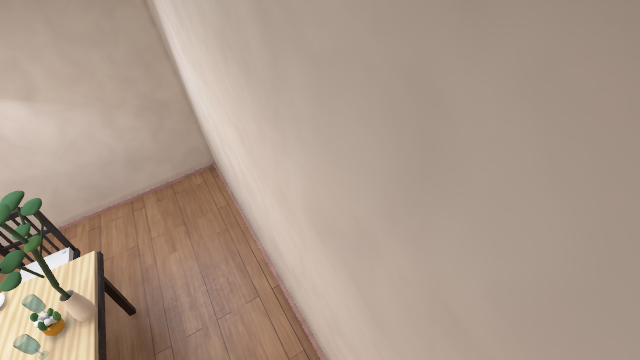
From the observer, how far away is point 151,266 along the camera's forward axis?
3351mm

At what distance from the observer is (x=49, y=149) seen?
11.632 feet

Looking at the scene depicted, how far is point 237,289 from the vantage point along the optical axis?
299.5cm

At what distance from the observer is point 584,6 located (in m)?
0.190

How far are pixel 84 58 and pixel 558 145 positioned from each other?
4153mm

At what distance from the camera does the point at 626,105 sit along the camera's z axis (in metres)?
0.192

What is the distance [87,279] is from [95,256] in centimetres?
23.1

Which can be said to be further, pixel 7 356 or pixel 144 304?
pixel 144 304

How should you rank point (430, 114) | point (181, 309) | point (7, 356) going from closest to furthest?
point (430, 114) → point (7, 356) → point (181, 309)

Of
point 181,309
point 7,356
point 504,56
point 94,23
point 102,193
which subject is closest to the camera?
point 504,56

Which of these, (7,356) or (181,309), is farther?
(181,309)

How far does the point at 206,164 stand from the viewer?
14.938 ft

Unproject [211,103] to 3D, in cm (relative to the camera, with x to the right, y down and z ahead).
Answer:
(-66.8, -47.1, 202.1)

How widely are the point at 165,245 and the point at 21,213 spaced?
75.22 inches

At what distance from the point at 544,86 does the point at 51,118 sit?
437.9 cm

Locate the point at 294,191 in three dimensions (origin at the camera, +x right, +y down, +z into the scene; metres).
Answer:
(-0.081, 0.036, 1.041)

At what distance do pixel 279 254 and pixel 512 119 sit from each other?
2099mm

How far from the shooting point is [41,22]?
3.011m

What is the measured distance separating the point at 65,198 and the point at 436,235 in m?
4.675

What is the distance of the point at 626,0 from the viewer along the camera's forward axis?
0.567 feet

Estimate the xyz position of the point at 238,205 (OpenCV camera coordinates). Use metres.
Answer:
(-0.933, 0.292, 3.758)

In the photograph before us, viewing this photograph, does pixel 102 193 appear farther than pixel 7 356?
Yes

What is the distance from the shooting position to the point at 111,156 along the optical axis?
3.891m
